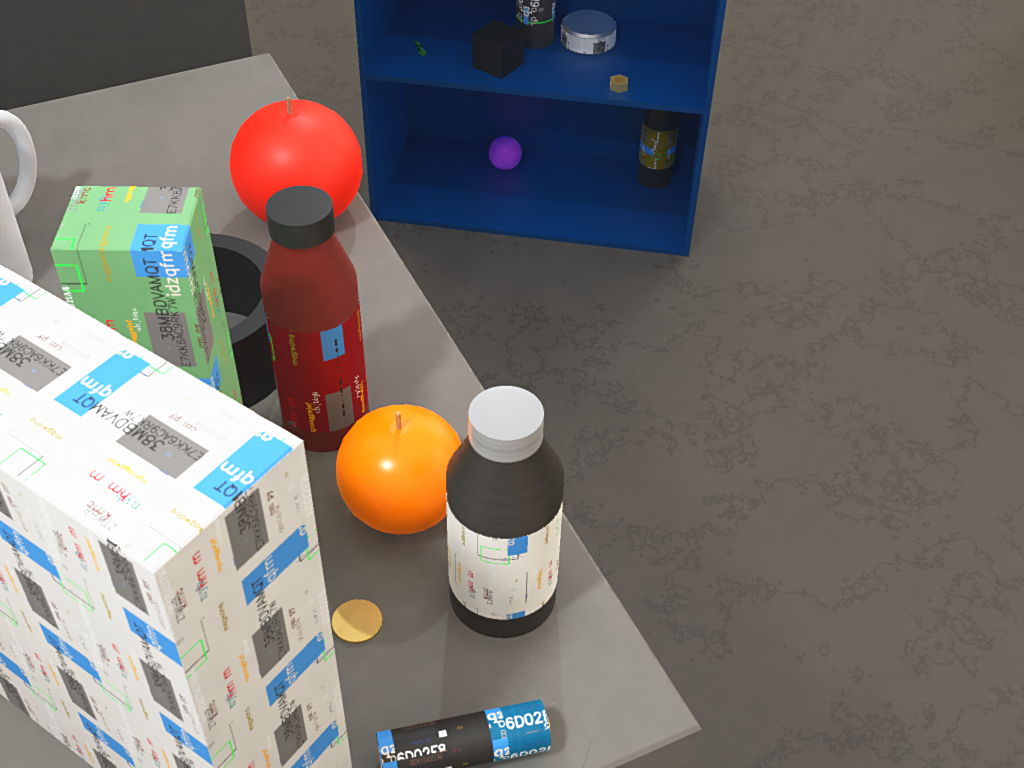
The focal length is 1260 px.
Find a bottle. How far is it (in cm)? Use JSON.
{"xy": [313, 320], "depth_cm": 58.4}
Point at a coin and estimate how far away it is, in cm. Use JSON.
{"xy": [357, 621], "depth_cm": 57.3}
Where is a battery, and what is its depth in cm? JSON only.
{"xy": [467, 738], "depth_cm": 51.3}
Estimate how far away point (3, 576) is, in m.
0.432
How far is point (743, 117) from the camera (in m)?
2.324
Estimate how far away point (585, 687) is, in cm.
55.3
